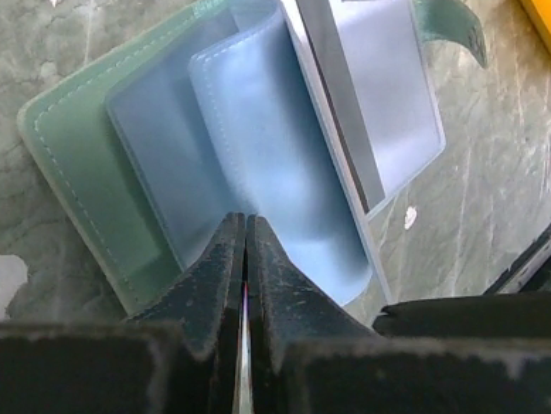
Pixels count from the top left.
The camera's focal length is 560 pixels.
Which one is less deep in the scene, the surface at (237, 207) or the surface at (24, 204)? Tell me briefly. Should be the surface at (24, 204).
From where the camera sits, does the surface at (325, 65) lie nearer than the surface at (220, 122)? No.
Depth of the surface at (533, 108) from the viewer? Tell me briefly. The depth is 328 mm.
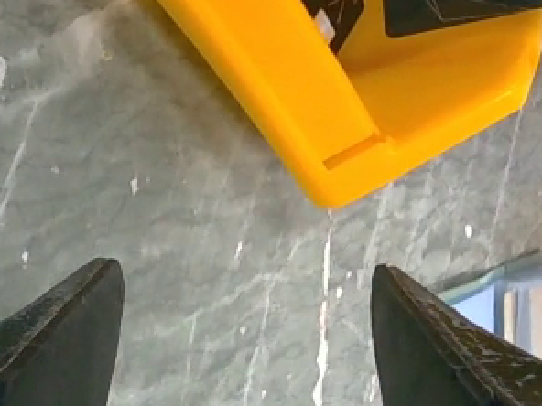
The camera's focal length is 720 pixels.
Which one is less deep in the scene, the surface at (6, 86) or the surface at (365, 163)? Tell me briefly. Should be the surface at (6, 86).
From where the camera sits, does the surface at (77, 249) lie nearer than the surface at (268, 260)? Yes.
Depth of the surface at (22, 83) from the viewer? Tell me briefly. The depth is 172 mm.
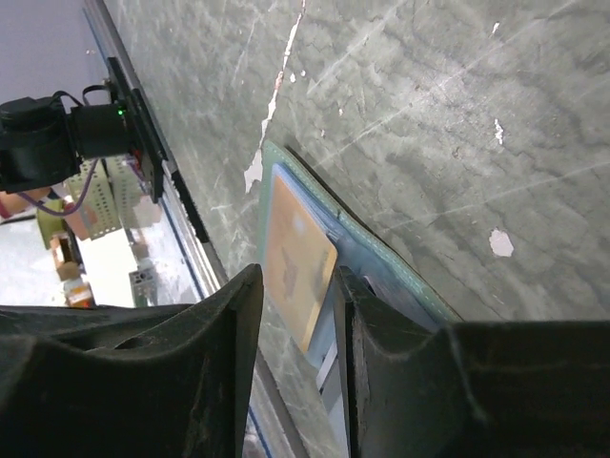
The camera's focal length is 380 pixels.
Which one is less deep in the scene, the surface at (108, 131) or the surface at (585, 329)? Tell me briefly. Should be the surface at (585, 329).
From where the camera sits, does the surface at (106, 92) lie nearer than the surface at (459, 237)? No.
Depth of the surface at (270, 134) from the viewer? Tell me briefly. The depth is 194 mm.
